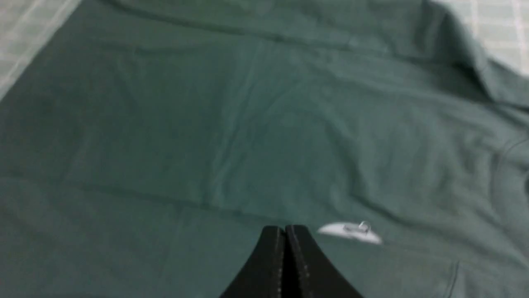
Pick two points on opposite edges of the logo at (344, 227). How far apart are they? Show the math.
Physical span ≈ 4.6 cm
Endpoints: (325, 224), (377, 234)
Span in the image = √((377 − 325)² + (234 − 224)²) = 53 px
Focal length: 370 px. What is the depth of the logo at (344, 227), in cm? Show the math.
Depth = focal length × physical span ÷ span in the image = 370 × 4.6 ÷ 53 = 32.1 cm
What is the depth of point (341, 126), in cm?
39.2
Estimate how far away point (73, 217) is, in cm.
38.0
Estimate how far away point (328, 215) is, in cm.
34.8
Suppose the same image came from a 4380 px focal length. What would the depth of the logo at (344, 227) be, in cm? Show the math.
Depth = focal length × physical span ÷ span in the image = 4380 × 4.6 ÷ 53 = 380.2 cm
